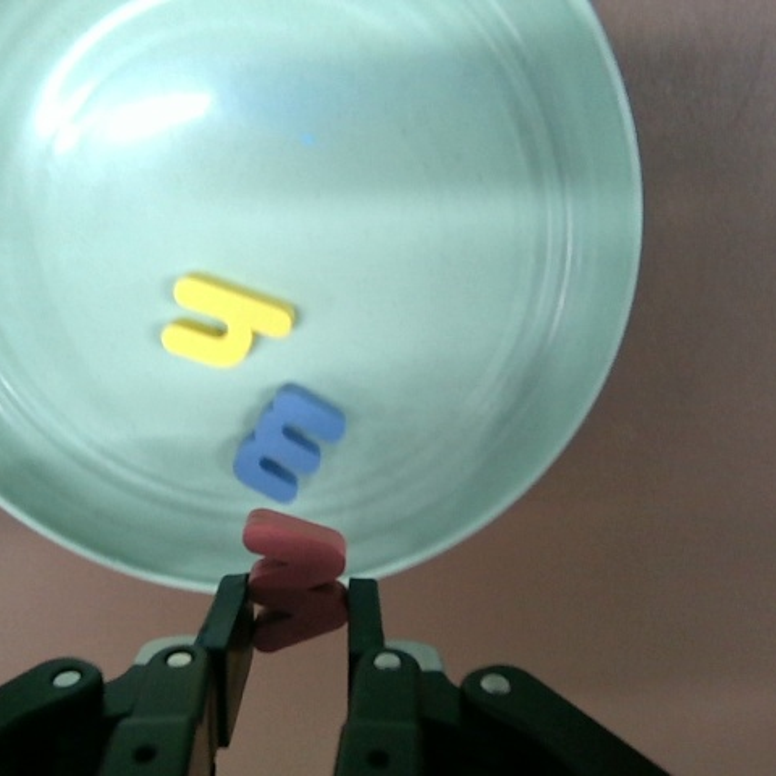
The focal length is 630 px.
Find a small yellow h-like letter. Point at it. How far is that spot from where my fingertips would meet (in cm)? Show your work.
Where the fingertips would meet: at (298, 631), depth ≈ 16.4 cm
Small yellow h-like letter: at (223, 317), depth ≈ 17.7 cm
Ahead = object depth - fingertip depth = 17.7 - 16.4 = 1.3 cm
Right of the fingertips ≈ -2.2 cm
Down from the fingertips ≈ -8.4 cm
Total distance = √(ahead² + right² + down²) = √(1.3² + (-2.2)² + (-8.4)²) = 8.8 cm
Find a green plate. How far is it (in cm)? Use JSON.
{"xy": [527, 438], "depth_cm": 18.1}
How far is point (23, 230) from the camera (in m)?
0.17
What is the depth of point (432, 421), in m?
0.19
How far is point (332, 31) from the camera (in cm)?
15.0
